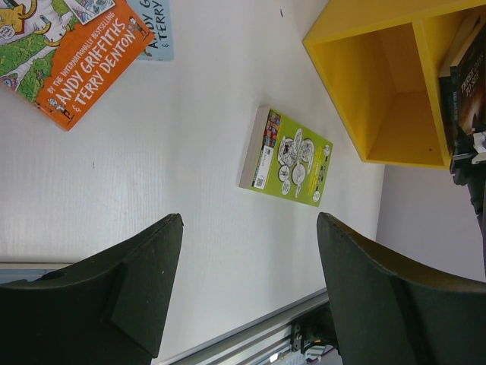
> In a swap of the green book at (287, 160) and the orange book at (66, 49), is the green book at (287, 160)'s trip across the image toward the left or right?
left
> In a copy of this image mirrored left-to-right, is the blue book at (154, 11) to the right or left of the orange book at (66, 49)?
left
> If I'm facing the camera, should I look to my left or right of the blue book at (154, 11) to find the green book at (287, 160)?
left
